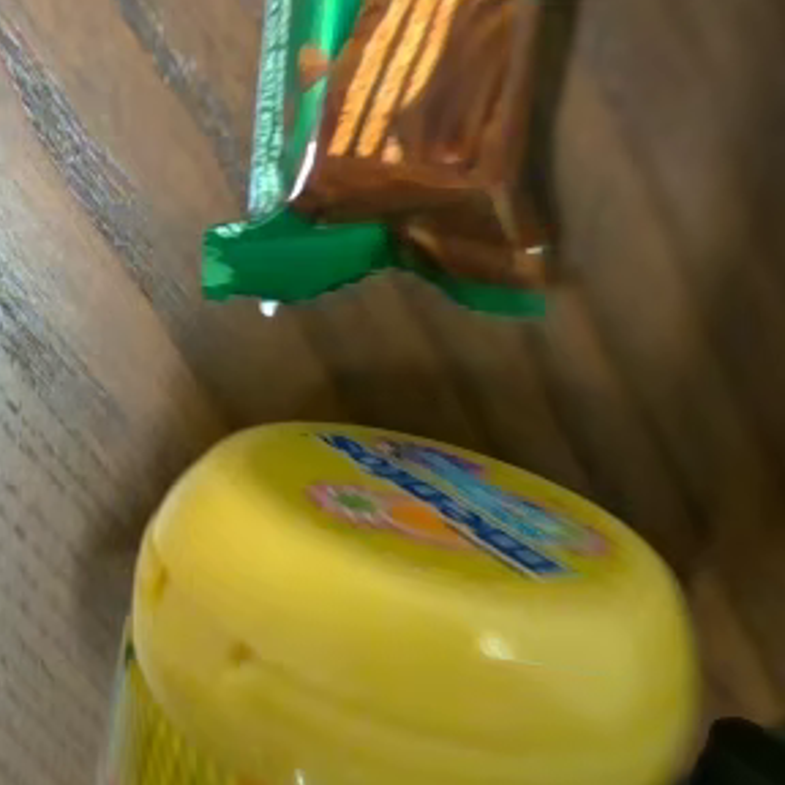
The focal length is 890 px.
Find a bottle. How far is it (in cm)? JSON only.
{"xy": [402, 729], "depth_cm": 7.0}
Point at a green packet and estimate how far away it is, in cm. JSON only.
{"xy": [396, 44], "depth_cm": 8.6}
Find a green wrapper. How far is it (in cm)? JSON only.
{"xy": [279, 257], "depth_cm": 9.5}
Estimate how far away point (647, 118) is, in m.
0.108
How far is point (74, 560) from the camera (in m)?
0.123
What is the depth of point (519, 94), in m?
0.090
